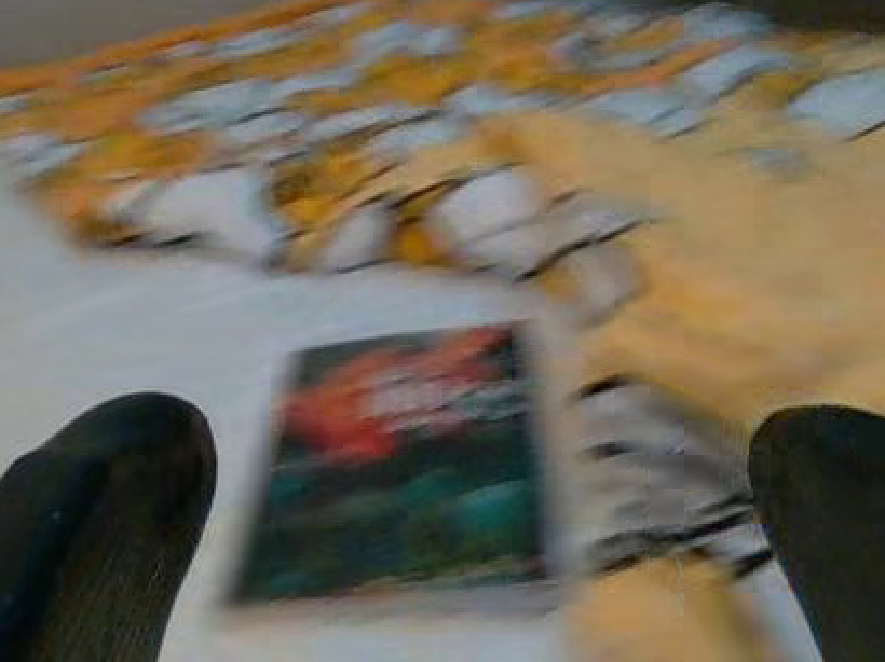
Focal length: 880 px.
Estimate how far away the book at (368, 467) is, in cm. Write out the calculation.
Actual size ≈ 13.2 cm
Endpoints: (268, 477), (539, 452)
Size in pixels = √((539 - 268)² + (477 - 452)²) = 272 px
Depth = focal length · actual size / size in pixels = 880 · 13.2 / 272 = 42.7 cm
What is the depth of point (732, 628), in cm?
31.5
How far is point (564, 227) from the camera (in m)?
0.50
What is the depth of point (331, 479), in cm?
42.1
